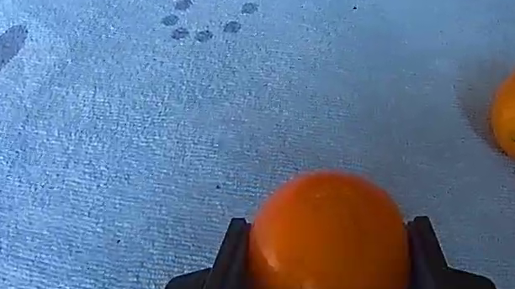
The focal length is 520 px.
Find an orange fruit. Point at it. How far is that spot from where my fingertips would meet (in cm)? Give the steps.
Where the fingertips would meet: pixel (329, 235), depth ≈ 13.1 cm
Orange fruit: pixel (327, 252), depth ≈ 10.0 cm
Ahead = object depth − fingertip depth = 10.0 − 13.1 = -3.1 cm
Right of the fingertips ≈ 0.0 cm
Down from the fingertips ≈ -0.4 cm
Total distance = √(ahead² + right² + down²) = √((-3.1)² + 0.0² + (-0.4)²) = 3.1 cm
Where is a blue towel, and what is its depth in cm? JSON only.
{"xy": [155, 28], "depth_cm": 21.8}
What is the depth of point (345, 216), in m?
0.106
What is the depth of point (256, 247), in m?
0.106
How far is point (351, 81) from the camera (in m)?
0.206
